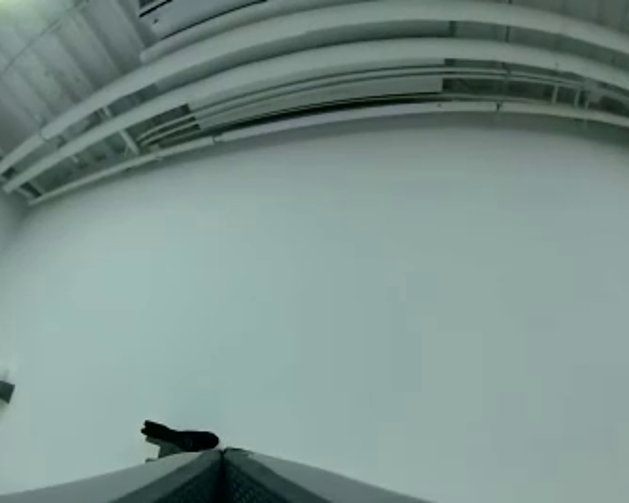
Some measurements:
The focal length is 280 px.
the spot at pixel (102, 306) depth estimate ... 998 millimeters.
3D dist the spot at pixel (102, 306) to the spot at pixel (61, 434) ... 580 millimeters.
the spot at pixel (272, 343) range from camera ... 824 millimeters.
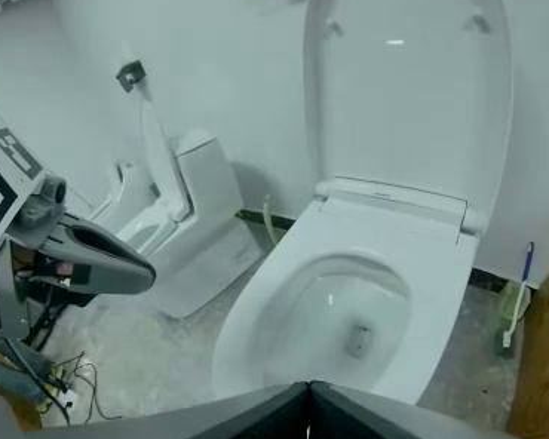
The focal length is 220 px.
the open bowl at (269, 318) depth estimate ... 383 millimeters.
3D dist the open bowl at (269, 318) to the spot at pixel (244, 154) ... 849 millimeters.
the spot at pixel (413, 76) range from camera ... 331 millimeters.
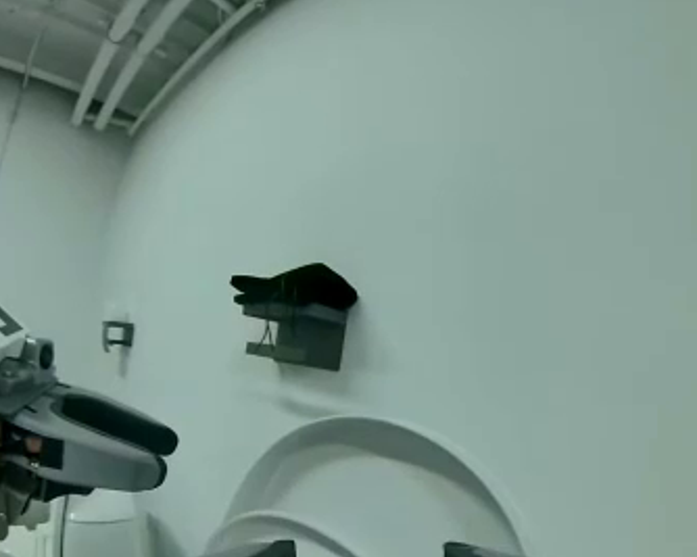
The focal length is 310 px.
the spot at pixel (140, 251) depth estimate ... 1383 millimeters.
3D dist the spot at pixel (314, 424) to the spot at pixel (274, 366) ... 347 millimeters.
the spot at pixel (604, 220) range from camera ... 353 millimeters.
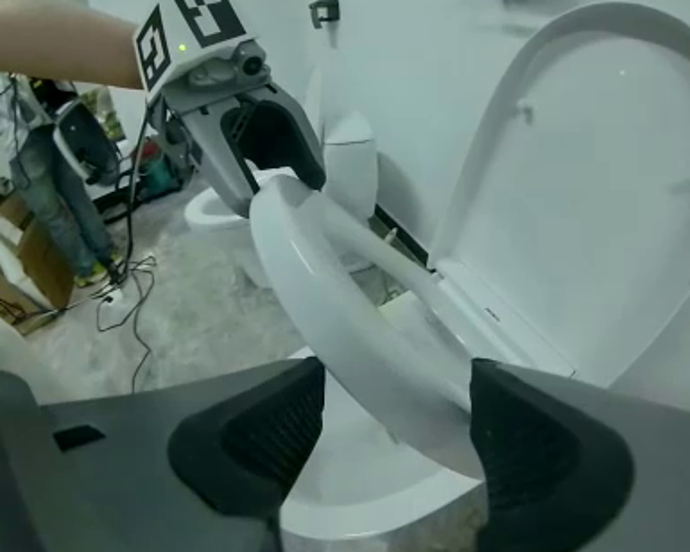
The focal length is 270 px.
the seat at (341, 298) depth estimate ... 110 millimeters.
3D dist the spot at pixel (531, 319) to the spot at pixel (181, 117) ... 534 millimeters.
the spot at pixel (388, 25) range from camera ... 698 millimeters.
